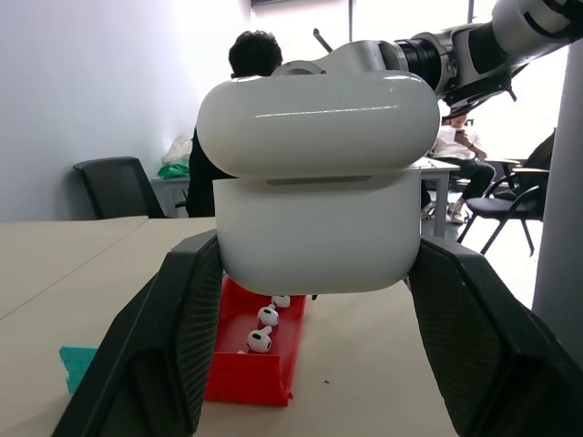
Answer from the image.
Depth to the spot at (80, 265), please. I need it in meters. 0.547m.
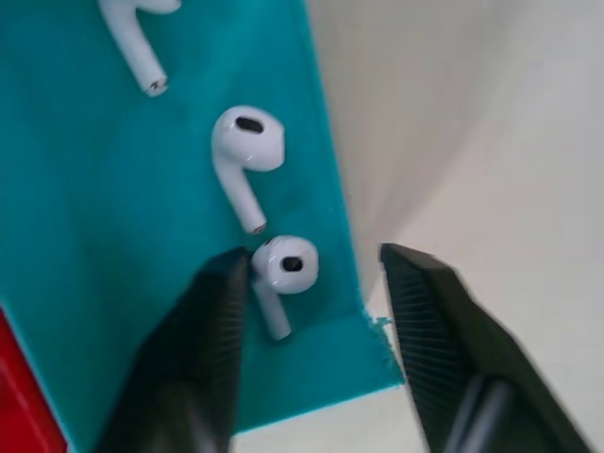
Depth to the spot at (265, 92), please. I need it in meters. 0.106m.
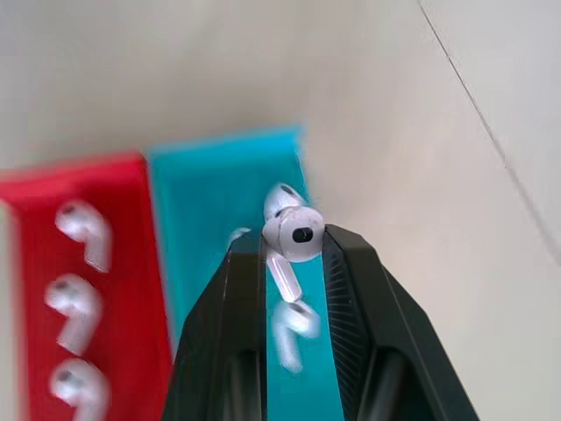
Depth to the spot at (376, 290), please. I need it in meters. 0.066m.
